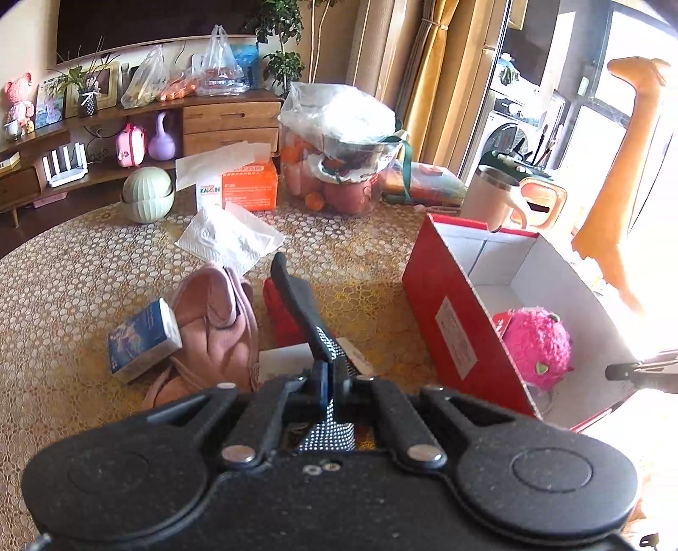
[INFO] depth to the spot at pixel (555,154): 205.6 cm
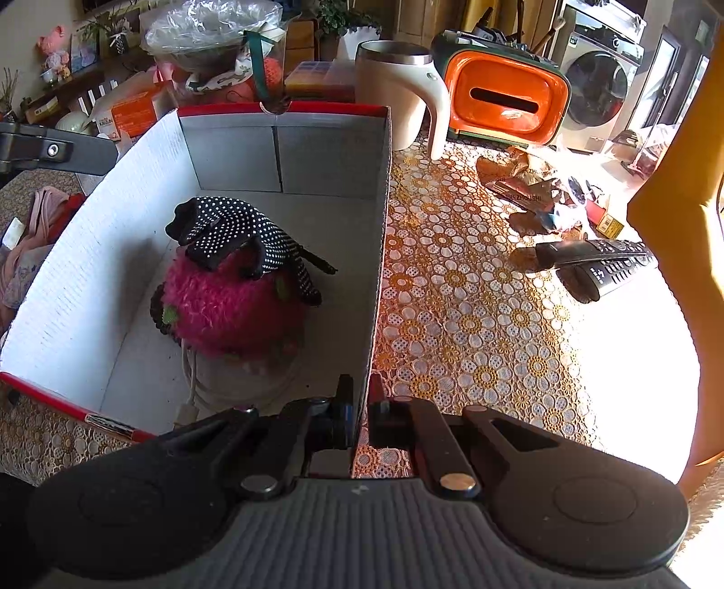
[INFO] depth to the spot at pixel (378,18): 118.2 cm
